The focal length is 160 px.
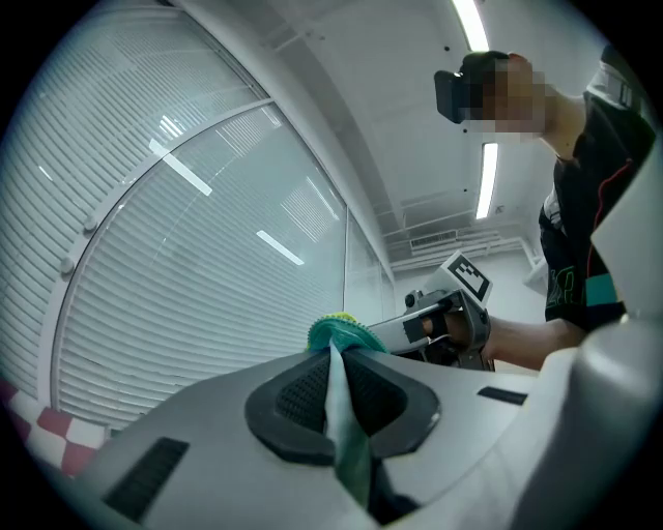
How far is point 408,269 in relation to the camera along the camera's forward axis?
3.192m

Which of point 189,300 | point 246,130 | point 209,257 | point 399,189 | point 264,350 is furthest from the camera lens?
point 399,189

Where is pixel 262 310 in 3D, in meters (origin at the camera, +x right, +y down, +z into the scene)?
(-0.247, 0.152, 0.510)

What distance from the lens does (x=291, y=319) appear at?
61.8 cm

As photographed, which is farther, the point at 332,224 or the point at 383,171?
the point at 383,171

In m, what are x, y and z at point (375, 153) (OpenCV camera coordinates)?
(0.580, -1.555, 1.835)

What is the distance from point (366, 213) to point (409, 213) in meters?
1.044

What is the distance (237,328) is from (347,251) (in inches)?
38.37

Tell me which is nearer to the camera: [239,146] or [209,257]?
[209,257]

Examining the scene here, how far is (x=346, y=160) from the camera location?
1823 millimetres

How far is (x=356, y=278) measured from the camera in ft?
4.259

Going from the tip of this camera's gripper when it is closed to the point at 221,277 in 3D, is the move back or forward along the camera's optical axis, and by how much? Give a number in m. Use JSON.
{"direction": "forward", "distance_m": 0.292}

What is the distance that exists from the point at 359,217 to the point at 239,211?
1.416 meters

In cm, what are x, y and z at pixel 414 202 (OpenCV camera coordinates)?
(136.1, -107.6, 232.9)

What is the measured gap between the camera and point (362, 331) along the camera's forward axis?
9.9 centimetres

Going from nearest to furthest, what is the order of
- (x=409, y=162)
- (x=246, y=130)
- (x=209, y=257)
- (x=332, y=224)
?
(x=209, y=257)
(x=246, y=130)
(x=332, y=224)
(x=409, y=162)

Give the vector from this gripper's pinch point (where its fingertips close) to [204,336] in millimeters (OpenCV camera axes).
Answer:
(-345, 131, 212)

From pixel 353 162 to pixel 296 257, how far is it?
1.992m

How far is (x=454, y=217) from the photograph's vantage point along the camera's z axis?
232.7cm

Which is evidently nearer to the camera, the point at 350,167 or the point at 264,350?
the point at 264,350

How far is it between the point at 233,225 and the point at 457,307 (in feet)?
1.961

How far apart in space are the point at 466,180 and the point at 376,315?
2.481m

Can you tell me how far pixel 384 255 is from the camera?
2613mm

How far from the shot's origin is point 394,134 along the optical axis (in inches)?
62.20

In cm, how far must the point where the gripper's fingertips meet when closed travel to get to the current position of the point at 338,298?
88.3

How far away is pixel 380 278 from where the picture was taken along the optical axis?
2.119 m

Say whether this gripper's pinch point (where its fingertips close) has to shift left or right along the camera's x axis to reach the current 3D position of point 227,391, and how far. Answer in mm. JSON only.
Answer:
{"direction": "left", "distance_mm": 52}
